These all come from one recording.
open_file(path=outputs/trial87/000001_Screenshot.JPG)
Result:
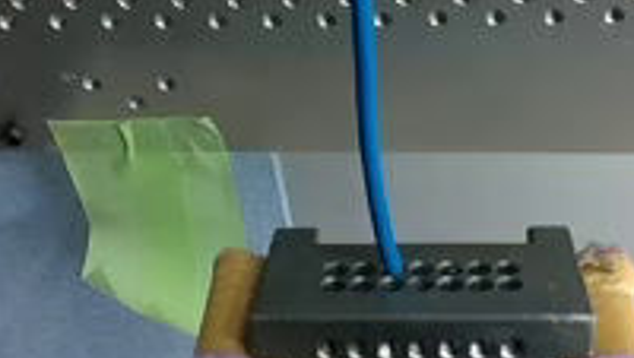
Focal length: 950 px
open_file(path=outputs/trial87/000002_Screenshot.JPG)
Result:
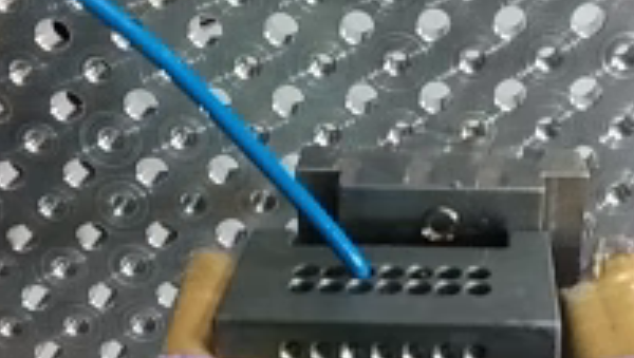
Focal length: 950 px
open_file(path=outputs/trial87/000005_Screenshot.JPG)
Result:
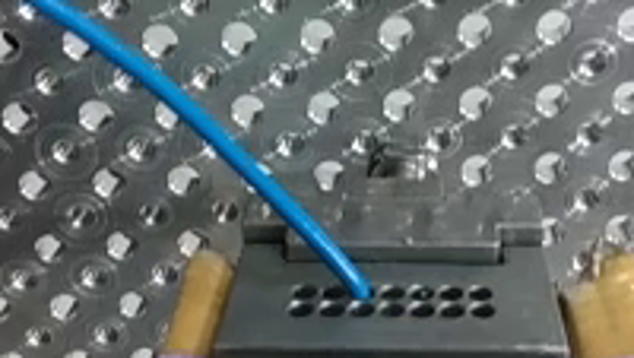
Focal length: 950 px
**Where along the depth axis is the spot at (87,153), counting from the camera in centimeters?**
27.5 centimetres

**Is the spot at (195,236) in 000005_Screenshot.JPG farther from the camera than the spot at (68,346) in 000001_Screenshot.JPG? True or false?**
False

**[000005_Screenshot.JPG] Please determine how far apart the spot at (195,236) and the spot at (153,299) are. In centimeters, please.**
2.5 centimetres

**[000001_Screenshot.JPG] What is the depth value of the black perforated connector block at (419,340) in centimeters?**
10.5 centimetres

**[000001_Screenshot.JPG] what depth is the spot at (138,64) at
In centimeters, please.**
36.8 centimetres

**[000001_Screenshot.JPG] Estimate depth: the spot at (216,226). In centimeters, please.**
41.2 centimetres

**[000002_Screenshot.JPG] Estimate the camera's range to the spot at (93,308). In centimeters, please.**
30.4 centimetres

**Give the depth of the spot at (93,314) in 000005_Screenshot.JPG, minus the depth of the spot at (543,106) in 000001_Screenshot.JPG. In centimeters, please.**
-5.4 centimetres

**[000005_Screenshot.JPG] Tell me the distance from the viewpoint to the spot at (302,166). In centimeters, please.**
27.1 centimetres

